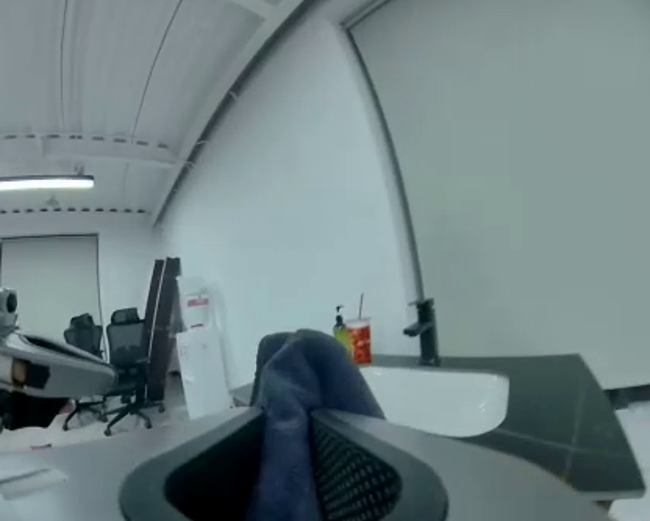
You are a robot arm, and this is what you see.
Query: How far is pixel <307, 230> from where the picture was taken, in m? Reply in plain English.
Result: About 1.14 meters.
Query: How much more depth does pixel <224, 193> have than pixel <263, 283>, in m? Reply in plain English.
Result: It's 0.34 meters farther away.
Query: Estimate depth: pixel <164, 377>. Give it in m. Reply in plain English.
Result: The camera is 2.01 meters from pixel <164, 377>.
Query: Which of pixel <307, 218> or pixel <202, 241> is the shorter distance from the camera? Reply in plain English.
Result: Pixel <307, 218> is closest.
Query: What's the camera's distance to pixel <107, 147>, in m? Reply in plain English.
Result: Roughly 1.62 meters from the viewpoint.
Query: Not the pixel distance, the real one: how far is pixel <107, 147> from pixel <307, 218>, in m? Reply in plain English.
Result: I get 2.22 meters.
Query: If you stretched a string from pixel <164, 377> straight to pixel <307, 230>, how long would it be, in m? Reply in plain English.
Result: The distance is about 2.36 meters.
